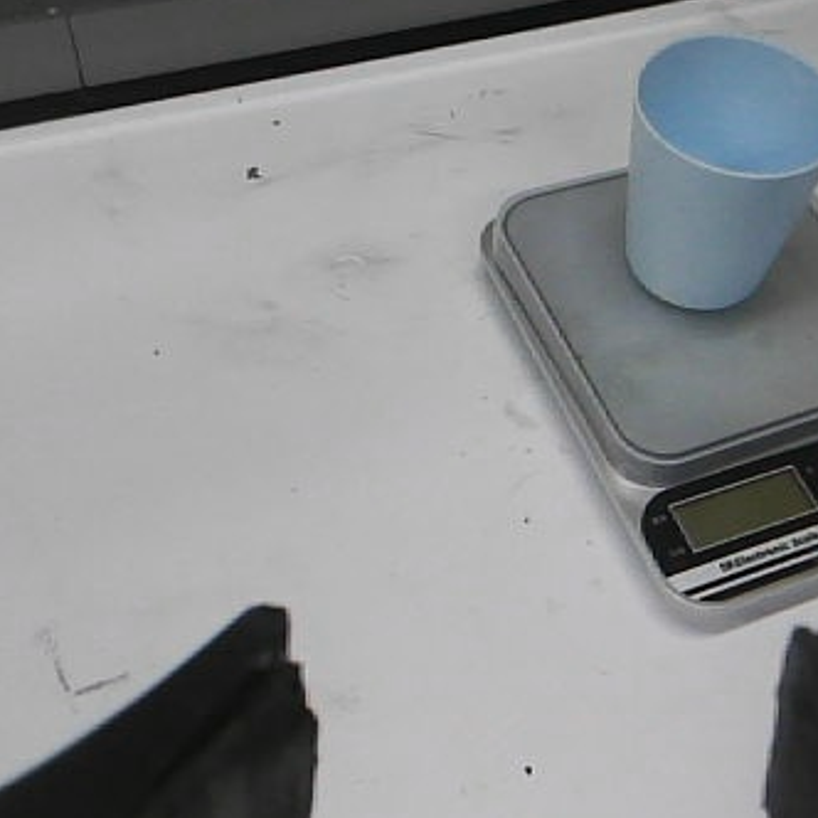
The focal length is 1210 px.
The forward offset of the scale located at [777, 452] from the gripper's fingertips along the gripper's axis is 13.0 in.
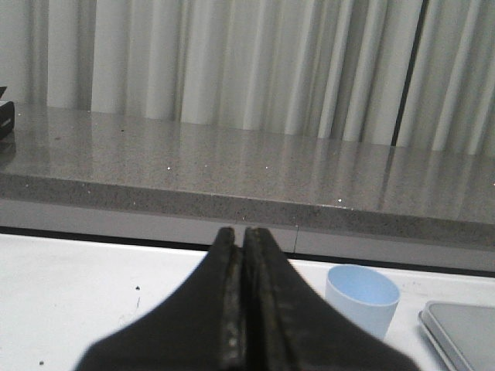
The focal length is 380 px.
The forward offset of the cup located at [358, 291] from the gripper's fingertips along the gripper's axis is 10.3 in.
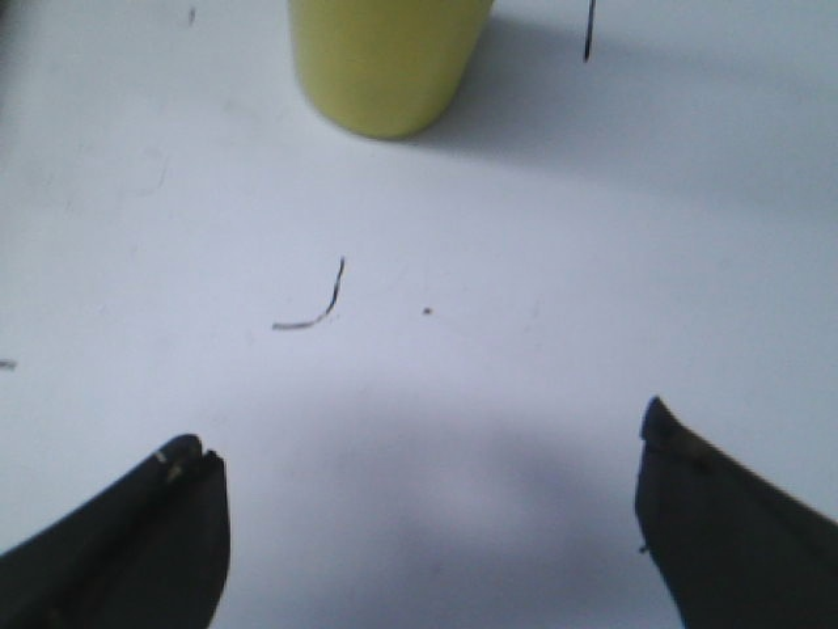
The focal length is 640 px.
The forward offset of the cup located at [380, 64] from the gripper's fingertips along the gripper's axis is 4.4 in.
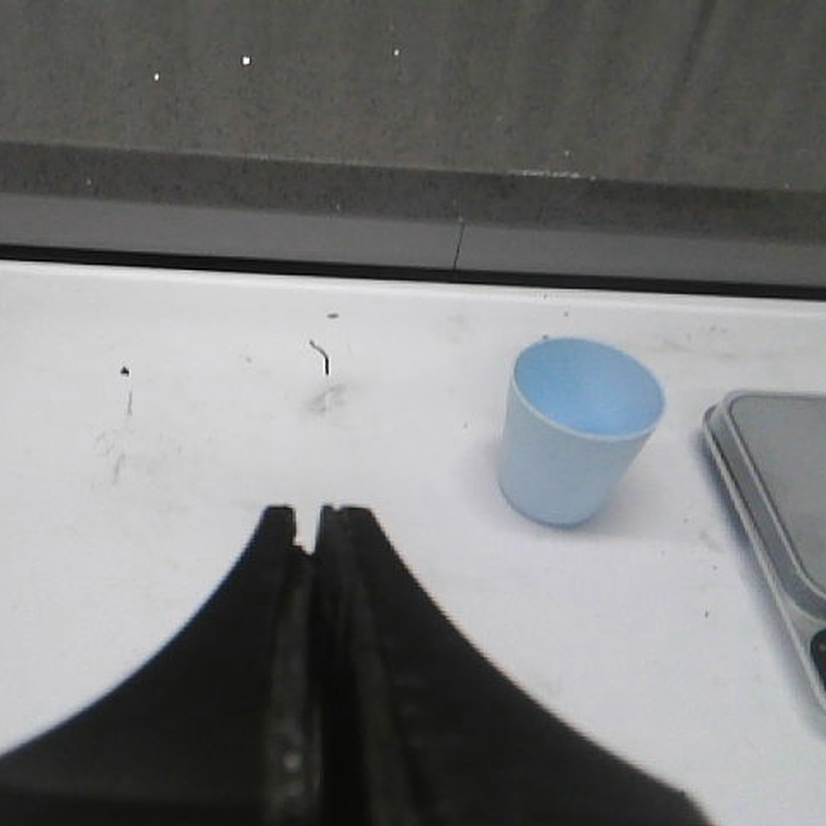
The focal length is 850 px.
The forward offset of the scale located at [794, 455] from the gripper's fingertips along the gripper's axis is 12.4 in.
